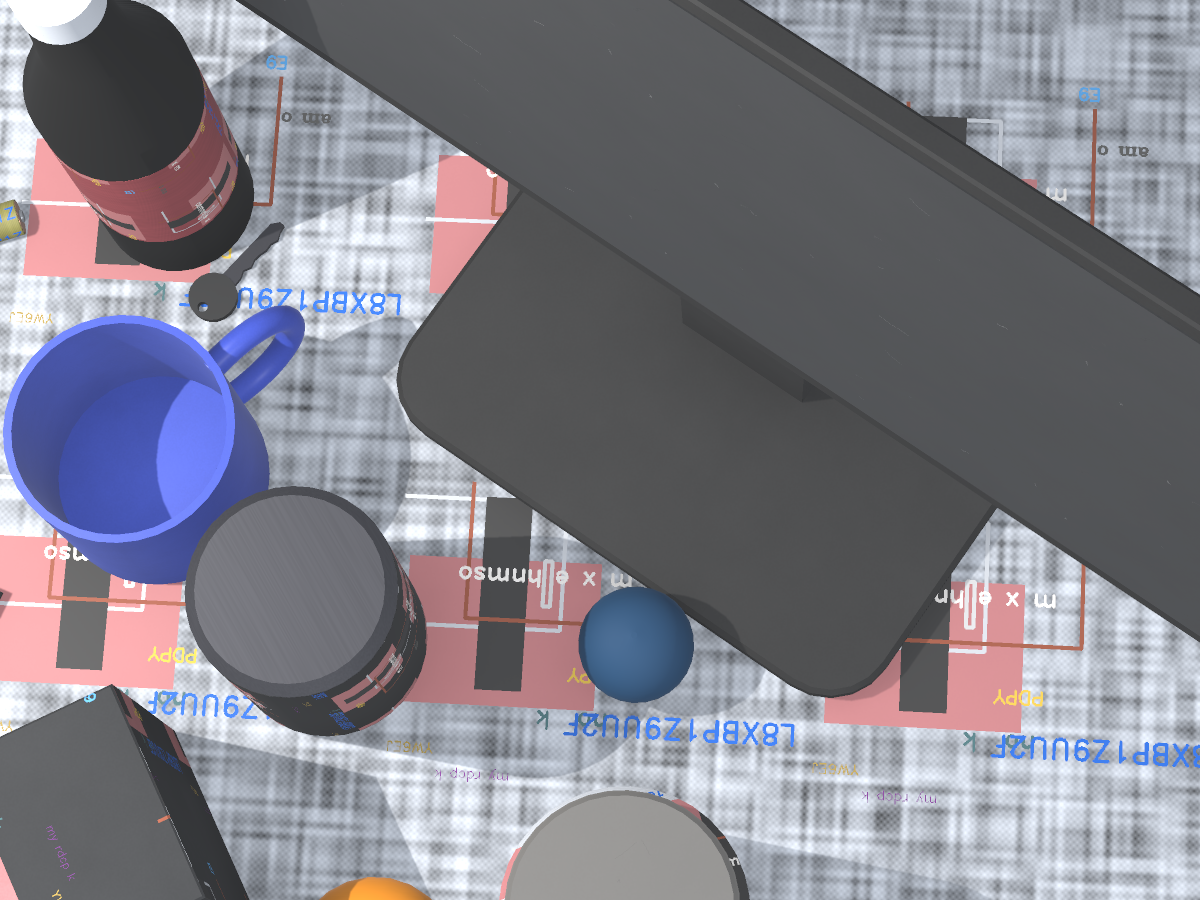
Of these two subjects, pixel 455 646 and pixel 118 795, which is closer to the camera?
pixel 118 795

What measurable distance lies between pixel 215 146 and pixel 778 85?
0.368 metres

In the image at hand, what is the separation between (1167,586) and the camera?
40.95 inches

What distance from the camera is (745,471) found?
3.896 ft

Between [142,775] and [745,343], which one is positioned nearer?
[142,775]

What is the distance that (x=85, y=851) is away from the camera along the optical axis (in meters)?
1.055

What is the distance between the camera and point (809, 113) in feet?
2.735

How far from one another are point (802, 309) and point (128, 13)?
25.1 centimetres

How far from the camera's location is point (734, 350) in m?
1.187

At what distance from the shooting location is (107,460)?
47.48 inches

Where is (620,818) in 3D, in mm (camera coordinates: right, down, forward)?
(7, 122, 1048)

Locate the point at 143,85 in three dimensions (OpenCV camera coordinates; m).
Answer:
(-0.155, -0.124, 1.070)

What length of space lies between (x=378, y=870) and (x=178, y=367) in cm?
20.4

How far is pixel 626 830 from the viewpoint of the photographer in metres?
1.047

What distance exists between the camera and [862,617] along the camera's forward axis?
1.173 metres

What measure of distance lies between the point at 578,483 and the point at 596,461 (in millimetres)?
11

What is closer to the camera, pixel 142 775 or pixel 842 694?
pixel 142 775
